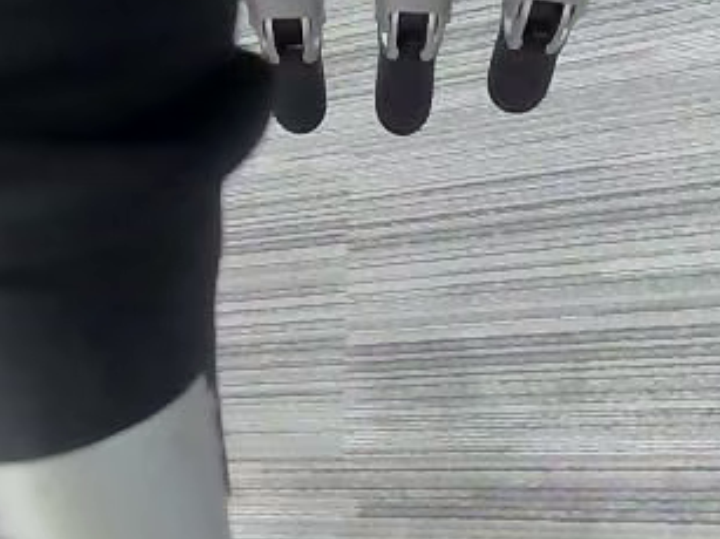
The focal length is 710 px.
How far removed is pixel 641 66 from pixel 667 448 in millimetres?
350

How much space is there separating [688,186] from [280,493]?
0.465 meters

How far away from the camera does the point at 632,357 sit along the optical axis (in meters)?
0.594

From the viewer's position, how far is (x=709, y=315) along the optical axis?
58.2cm

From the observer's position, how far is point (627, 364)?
0.593 meters

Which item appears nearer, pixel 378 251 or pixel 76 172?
pixel 76 172

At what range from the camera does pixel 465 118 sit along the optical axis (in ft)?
2.382

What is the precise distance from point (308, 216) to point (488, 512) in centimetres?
35.3

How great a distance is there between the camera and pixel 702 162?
0.621 meters

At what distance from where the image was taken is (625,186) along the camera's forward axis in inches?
25.20

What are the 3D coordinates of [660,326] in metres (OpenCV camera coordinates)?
(0.250, 0.048, 0.592)

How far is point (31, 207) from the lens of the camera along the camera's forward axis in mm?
48

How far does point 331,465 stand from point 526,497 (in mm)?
181

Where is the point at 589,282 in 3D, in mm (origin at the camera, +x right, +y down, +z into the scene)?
(202, 11, 624)

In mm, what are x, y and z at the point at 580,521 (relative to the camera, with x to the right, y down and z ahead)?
(177, 203, 571)

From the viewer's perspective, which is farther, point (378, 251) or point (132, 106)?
point (378, 251)

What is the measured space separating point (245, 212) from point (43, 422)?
29.91 inches

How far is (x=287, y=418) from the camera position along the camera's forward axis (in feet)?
2.288

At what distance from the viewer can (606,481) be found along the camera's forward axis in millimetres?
573

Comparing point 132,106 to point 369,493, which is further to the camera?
point 369,493

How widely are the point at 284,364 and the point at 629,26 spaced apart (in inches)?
18.58
